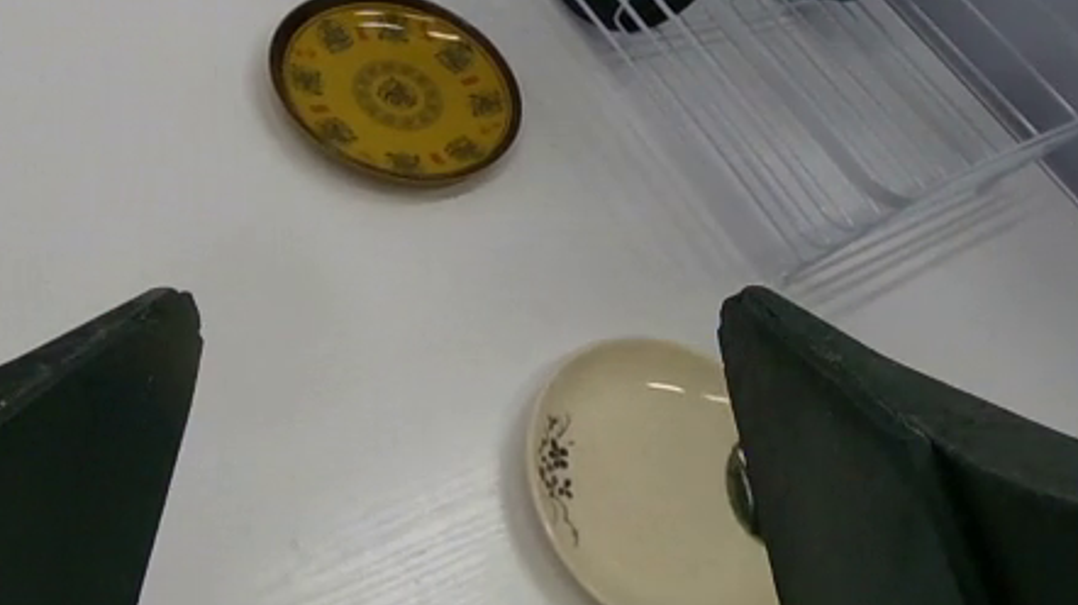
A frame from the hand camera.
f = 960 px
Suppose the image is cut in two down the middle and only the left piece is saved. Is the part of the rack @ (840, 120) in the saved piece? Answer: no
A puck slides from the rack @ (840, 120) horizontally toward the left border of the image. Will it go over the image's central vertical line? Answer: yes
